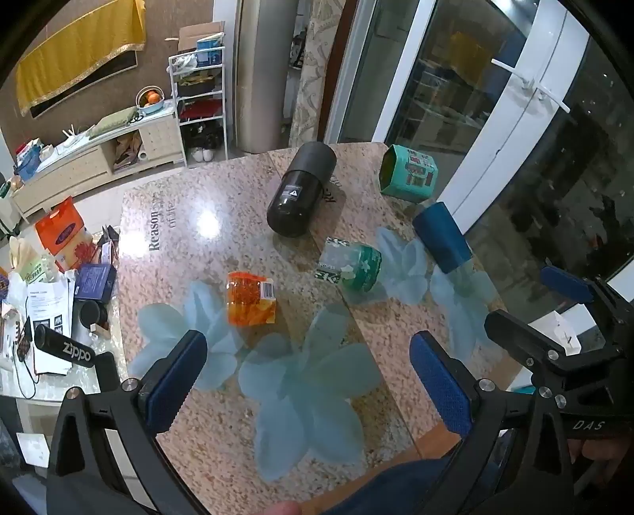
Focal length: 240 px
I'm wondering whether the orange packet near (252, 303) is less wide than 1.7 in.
no
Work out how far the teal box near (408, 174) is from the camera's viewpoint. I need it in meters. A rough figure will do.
~0.40 m
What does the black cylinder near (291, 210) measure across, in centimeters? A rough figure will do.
~7 cm
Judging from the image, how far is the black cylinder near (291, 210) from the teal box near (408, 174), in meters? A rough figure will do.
~0.24 m
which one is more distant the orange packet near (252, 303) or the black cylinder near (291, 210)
the black cylinder
